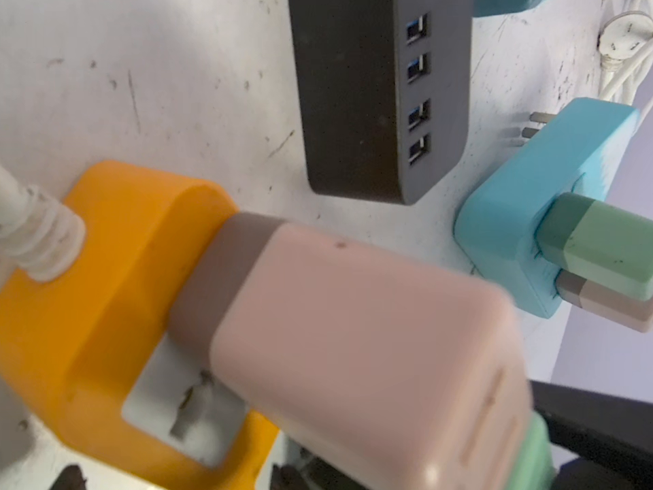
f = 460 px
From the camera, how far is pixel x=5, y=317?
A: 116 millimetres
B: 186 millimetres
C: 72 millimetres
C
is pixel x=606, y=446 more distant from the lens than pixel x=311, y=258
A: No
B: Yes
B
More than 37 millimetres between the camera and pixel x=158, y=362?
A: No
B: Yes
B
